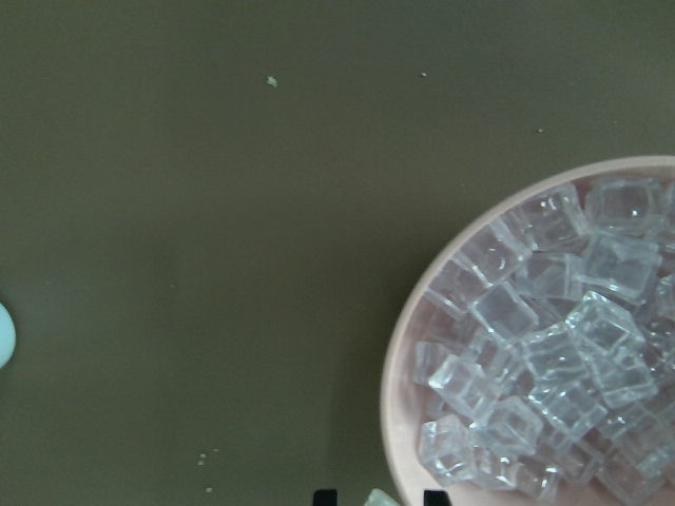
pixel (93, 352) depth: 313 millimeters
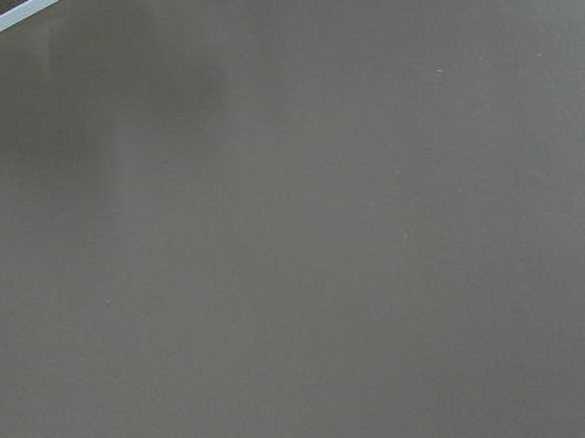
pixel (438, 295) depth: 414 millimeters
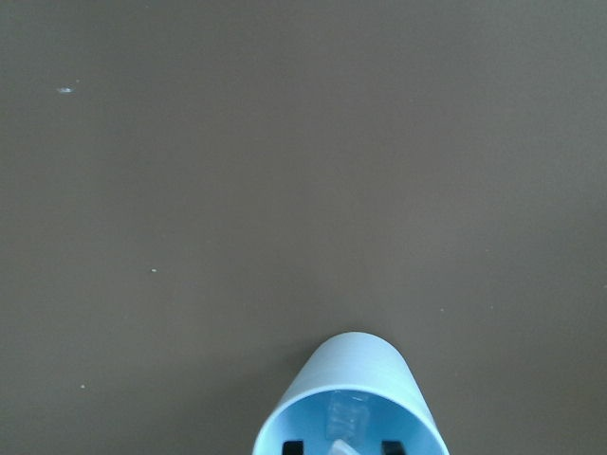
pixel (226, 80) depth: 238 millimeters
